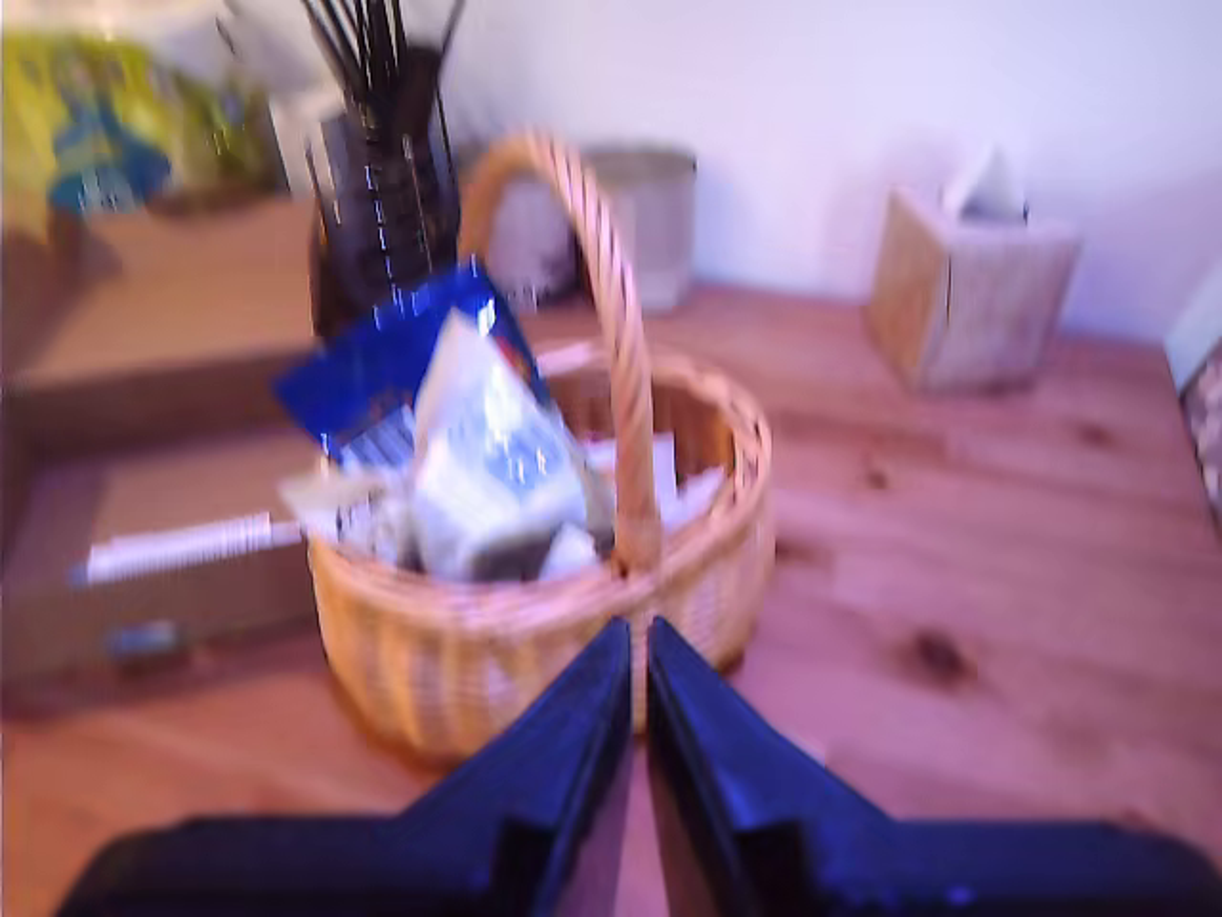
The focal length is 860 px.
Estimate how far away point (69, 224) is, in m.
0.73
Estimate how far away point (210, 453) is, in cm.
59.1
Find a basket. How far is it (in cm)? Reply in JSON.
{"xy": [516, 658], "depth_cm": 33.0}
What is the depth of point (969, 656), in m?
0.46
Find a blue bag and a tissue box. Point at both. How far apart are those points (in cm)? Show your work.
Blue bag: pixel (380, 354), depth ≈ 37.2 cm
Tissue box: pixel (967, 287), depth ≈ 59.9 cm
Difference across the image ≈ 35.0 cm
Depth difference = 59.9 - 37.2 = 22.7 cm
Straight-line distance = sqrt(difference across the image^2 + depth difference^2) = sqrt(35.0^2 + 22.7^2) = 41.7 cm
